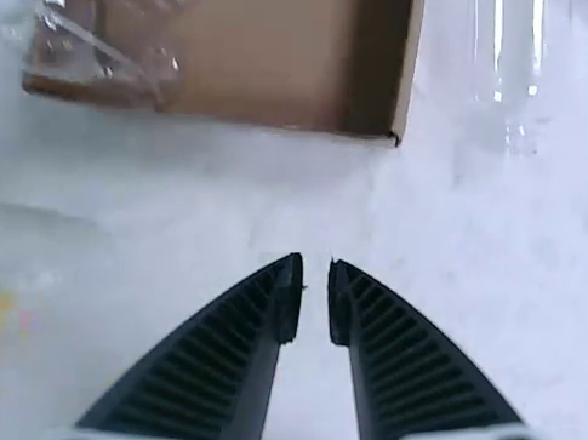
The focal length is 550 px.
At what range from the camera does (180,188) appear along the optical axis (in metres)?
0.289

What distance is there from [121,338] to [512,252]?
7.96 inches

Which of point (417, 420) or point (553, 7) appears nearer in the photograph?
point (417, 420)

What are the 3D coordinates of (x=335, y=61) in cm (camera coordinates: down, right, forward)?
(-8.2, 2.1, 28.2)

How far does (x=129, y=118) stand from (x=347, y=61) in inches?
4.69

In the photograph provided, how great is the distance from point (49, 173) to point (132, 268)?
0.069 meters

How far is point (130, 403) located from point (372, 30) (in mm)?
236

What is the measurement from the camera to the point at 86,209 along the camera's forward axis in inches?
11.86

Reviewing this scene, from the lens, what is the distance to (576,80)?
26.1cm

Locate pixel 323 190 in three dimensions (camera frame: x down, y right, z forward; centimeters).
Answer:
(-1.5, 1.5, 27.7)

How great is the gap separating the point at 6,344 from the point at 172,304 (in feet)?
0.305

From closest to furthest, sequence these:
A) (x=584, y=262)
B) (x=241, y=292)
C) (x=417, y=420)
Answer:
(x=417, y=420)
(x=241, y=292)
(x=584, y=262)

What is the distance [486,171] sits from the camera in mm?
266

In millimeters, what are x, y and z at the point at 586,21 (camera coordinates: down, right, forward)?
(-99, 145, 261)

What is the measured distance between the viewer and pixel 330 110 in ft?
0.919

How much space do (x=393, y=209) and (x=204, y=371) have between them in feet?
0.609

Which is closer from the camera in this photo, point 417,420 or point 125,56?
point 417,420

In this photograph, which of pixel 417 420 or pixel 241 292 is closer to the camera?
pixel 417 420

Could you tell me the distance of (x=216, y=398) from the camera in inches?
3.76

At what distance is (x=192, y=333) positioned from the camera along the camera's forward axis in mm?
110

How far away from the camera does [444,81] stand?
0.272 meters

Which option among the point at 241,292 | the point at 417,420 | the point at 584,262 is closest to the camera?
the point at 417,420

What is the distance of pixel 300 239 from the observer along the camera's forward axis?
0.904 feet
